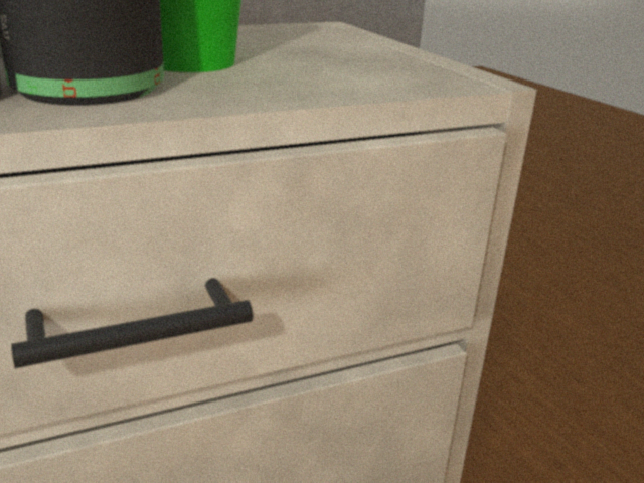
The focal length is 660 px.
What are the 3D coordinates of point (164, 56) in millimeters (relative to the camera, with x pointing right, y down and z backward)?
(-93, -110, -387)

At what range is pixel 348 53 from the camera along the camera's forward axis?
18.24 inches

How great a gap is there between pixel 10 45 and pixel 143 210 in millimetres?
102

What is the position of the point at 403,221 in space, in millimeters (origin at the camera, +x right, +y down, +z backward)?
(45, -11, -372)

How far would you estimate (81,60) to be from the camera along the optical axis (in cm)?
30.4

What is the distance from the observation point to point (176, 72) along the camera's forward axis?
39.0 cm

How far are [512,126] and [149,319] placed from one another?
0.235 metres

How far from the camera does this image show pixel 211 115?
12.34 inches

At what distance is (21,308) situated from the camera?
299 mm

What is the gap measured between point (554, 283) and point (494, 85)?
2.411 meters

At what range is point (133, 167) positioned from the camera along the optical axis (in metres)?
0.301

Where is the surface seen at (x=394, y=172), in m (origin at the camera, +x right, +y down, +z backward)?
(0.039, -0.037, -0.355)

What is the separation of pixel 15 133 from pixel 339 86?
178 millimetres

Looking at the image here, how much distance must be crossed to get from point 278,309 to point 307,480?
0.139 m

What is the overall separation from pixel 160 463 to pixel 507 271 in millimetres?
2491

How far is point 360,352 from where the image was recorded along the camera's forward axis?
1.375ft

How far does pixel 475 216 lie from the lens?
15.47 inches

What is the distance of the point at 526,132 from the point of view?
1.302ft
